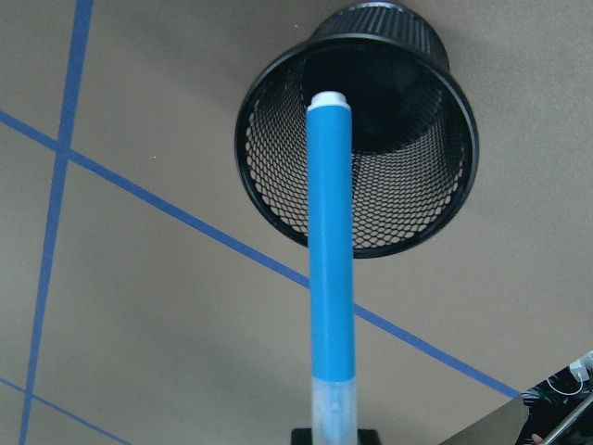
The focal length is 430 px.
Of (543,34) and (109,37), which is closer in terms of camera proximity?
(543,34)

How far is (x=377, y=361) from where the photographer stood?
14.44 inches

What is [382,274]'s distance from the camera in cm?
31.5

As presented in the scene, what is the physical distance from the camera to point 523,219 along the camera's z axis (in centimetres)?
26.6

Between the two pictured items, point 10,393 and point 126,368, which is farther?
point 10,393

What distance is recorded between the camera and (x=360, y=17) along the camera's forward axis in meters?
0.179

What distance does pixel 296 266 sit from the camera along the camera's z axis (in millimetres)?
329

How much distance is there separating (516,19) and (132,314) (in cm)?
38.1

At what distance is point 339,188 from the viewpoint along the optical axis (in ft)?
0.418

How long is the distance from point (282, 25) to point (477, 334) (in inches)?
10.19

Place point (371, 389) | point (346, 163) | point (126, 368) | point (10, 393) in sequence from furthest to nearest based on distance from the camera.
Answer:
1. point (10, 393)
2. point (126, 368)
3. point (371, 389)
4. point (346, 163)

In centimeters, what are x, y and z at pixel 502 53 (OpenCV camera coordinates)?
(10.5, -8.6, 21.8)

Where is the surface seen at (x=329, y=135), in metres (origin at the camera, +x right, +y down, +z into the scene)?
(0.010, -0.025, 0.126)

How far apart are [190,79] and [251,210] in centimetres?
9.8

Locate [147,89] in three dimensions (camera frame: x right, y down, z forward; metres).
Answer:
(-0.096, -0.084, 0.274)

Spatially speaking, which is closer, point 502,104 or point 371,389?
point 502,104

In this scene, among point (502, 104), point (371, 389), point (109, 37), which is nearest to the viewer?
point (502, 104)

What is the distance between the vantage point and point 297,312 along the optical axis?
35.6 centimetres

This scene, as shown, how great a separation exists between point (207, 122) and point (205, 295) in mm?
159

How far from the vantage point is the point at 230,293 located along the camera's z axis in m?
0.362

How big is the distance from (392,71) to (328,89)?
0.122 feet

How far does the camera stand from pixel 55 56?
27.6 cm

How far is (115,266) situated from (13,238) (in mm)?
101
